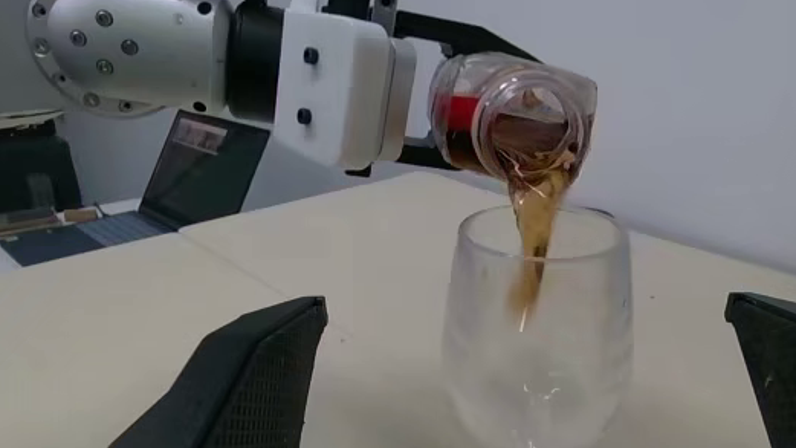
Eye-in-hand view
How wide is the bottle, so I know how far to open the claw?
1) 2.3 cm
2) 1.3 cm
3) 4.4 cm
3

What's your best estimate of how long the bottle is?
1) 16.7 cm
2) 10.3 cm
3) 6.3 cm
3

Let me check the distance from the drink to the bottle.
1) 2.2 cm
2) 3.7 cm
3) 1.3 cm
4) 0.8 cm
2

